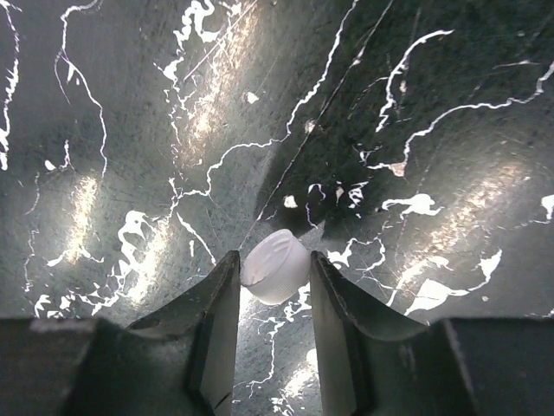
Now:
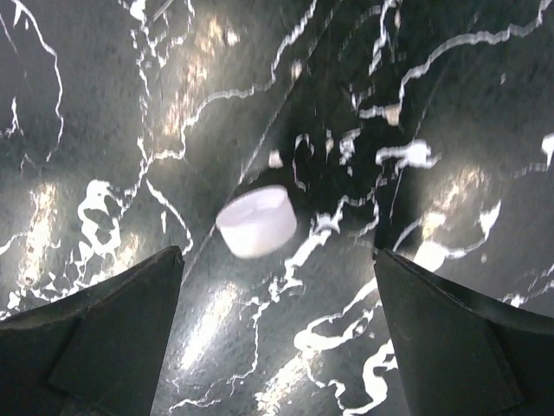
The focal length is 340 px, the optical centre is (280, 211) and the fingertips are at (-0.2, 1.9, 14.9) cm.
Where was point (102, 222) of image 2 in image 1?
[139, 244]
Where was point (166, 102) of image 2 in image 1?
[194, 149]
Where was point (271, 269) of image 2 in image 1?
[286, 294]
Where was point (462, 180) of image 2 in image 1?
[464, 228]
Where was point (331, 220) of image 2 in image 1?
[341, 255]
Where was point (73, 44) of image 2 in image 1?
[115, 98]
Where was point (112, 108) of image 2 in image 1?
[148, 152]
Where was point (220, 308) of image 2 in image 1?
[241, 323]
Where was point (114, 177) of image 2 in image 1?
[149, 208]
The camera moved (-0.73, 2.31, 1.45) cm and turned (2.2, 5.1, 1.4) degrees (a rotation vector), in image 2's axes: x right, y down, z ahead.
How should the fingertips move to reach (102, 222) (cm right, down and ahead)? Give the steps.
Same point in image 1: (139, 244)
Lens distortion: small
Without the rotation = (139, 244) rotated by (-2.2, -5.1, -1.4) degrees = (102, 263)
Disparity in y = 263 - 222 = 41 px
Pixels from centre = 263 - 211 = 52 px
Depth = (focal length * move down - pixels from centre * move ahead) / disparity = (340 * 2.31 - 52 * 1.45) / 41 = (785.4 - 75.4) / 41 = 710 / 41 = 17.3 cm
Right of the camera = (x - centre x) * depth / focal length = (102 - 280) * 17.3 / 340 = -9.1 cm
Down from the camera = (y - centre y) * depth / focal length = (222 - 211) * 17.3 / 340 = 0.6 cm
Offset = (right, down, depth) - fingertips = (-9.1, 0.6, 17.3) - (-0.2, 1.9, 14.9) = (-8.9, -1.3, 2.4) cm
Between the fingers? no
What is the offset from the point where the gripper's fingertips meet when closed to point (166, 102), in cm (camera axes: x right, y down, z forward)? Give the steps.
Same point in image 1: (194, 149)
Lens distortion: small
Without the rotation = (194, 149) rotated by (-2.2, -5.1, -1.4) degrees = (160, 163)
Disparity in y = 163 - 102 = 61 px
Pixels from centre = 163 - 211 = -48 px
Depth = (focal length * move down - pixels from centre * move ahead) / disparity = (340 * 2.31 - (-48) * 1.45) / 61 = (785.4 - (-69.6)) / 61 = 855 / 61 = 14.0 cm
Right of the camera = (x - centre x) * depth / focal length = (166 - 280) * 14.0 / 340 = -4.7 cm
Down from the camera = (y - centre y) * depth / focal length = (102 - 211) * 14.0 / 340 = -4.5 cm
Offset = (right, down, depth) - fingertips = (-4.7, -4.5, 14.0) - (-0.2, 1.9, 14.9) = (-4.5, -6.4, -0.9) cm
Between the fingers? no
